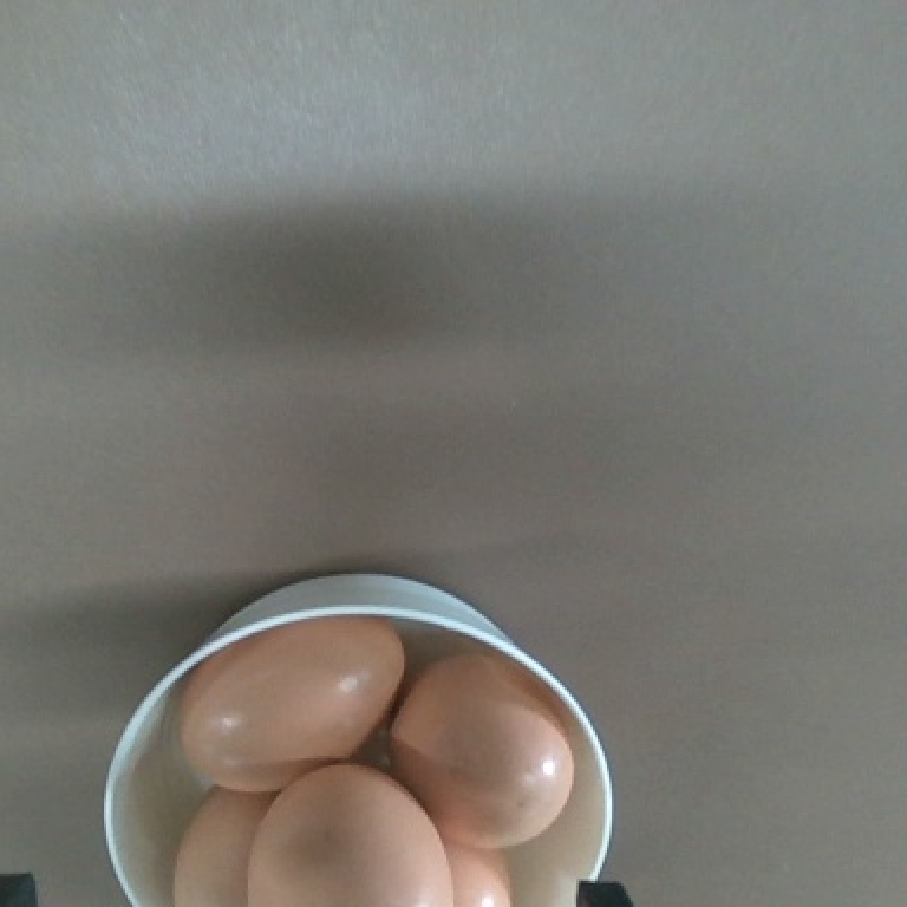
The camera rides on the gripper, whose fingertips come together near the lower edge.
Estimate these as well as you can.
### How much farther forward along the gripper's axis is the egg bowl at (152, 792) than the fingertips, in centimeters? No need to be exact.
7 centimeters

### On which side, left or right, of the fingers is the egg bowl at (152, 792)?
left

